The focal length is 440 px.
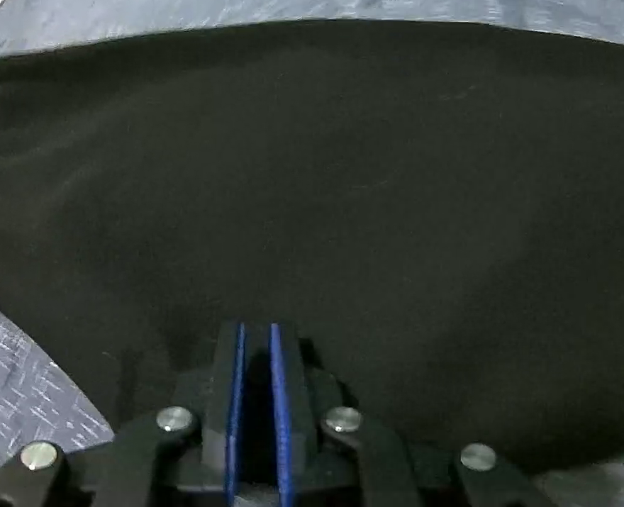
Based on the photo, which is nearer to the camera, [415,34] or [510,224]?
[510,224]

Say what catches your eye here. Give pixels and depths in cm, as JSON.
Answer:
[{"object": "black garment", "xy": [364, 198], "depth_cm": 16.4}]

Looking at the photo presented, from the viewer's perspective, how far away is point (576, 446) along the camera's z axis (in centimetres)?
11.3

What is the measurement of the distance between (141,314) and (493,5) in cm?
29.5

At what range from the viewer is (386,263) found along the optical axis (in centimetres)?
14.9

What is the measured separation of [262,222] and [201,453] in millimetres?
108

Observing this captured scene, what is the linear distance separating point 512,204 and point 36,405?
217 mm

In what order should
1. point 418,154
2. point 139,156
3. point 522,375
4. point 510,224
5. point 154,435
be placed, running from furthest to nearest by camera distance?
1. point 139,156
2. point 418,154
3. point 510,224
4. point 522,375
5. point 154,435

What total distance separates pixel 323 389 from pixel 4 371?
0.572ft

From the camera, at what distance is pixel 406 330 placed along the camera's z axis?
0.444ft

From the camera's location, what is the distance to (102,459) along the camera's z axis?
6.7cm

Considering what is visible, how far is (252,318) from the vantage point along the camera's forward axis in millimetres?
150

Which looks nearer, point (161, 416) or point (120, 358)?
point (161, 416)

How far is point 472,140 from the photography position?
0.17 m

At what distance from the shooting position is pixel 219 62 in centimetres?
22.6

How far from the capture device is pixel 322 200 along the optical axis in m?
0.17

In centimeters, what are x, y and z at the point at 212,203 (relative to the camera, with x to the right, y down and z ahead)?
(-4.1, -2.1, 17.8)

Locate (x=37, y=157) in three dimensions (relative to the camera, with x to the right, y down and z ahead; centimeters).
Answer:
(-16.2, -5.6, 21.7)
